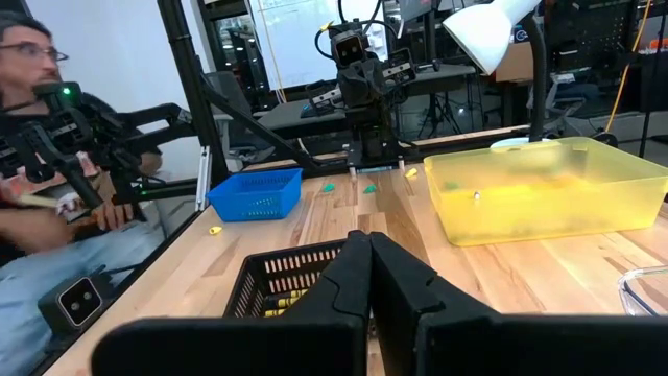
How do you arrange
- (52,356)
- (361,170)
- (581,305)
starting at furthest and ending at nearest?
(361,170) → (52,356) → (581,305)

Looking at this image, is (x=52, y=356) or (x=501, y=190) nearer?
(x=52, y=356)

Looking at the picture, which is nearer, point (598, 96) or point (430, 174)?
point (430, 174)

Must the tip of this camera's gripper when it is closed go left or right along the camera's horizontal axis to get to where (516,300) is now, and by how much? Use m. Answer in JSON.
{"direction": "right", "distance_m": 0.159}

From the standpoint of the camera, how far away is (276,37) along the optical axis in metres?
2.951

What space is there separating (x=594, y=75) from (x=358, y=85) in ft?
7.259

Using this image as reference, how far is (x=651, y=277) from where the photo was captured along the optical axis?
32.4 centimetres

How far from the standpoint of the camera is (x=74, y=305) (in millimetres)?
381

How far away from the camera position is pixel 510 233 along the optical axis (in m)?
0.409

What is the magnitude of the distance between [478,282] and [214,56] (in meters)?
3.741

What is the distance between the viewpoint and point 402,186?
0.640 m

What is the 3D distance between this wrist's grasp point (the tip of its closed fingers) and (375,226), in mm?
407

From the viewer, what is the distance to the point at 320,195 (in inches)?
26.00

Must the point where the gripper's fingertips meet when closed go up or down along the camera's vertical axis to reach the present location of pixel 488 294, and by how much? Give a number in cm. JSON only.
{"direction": "down", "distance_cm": 8.8}

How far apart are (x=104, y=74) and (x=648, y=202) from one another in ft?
9.270

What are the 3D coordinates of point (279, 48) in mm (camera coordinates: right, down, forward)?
(-547, -1229, 2987)

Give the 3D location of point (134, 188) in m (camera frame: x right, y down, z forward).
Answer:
(-0.502, 0.002, 0.816)

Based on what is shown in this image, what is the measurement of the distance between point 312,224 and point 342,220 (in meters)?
0.050

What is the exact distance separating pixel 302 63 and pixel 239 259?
285.5cm

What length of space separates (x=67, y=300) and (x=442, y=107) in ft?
12.213

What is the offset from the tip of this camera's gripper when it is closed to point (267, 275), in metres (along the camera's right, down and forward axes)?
(-0.093, 0.079, 0.270)

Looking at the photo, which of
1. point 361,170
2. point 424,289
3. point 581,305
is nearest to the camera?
point 424,289

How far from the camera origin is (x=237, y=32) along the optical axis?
3429 millimetres

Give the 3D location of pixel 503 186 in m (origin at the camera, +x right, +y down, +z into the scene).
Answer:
(0.271, -0.002, 0.564)

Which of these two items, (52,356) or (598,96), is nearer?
(52,356)

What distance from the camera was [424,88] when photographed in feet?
3.613

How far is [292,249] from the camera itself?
37.5cm
